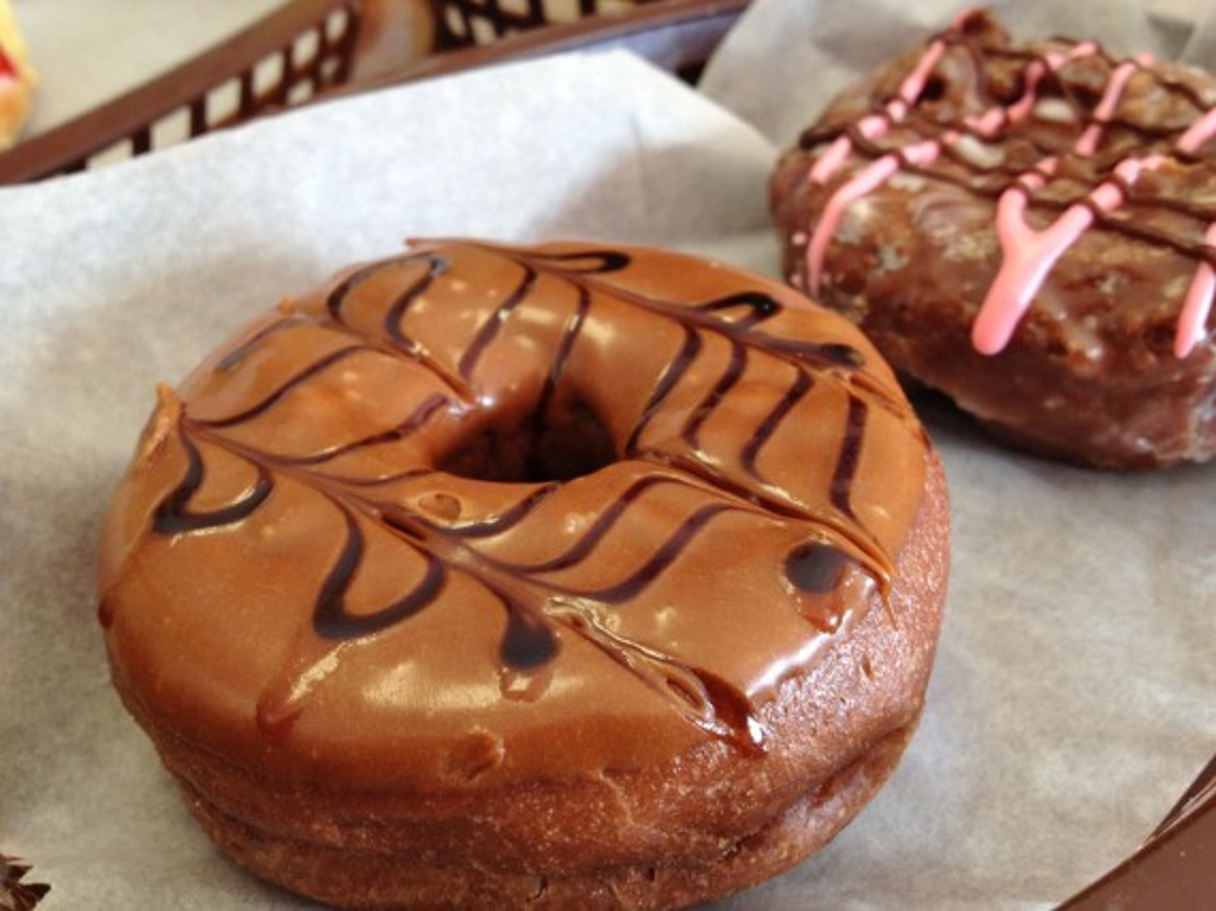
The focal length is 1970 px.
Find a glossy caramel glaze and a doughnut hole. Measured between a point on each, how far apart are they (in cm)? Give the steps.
Glossy caramel glaze: pixel (478, 523), depth ≈ 19.1 cm
Doughnut hole: pixel (534, 446), depth ≈ 22.3 cm
Gap across the image ≈ 0.9 cm
Depth gap = 22.3 − 19.1 = 3.2 cm
Straight-line distance = √(gap across the image² + depth gap²) = √(0.9² + 3.2²) = 3.3 cm
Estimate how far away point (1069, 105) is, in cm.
25.6
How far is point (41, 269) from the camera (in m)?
0.236
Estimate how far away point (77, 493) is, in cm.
22.4
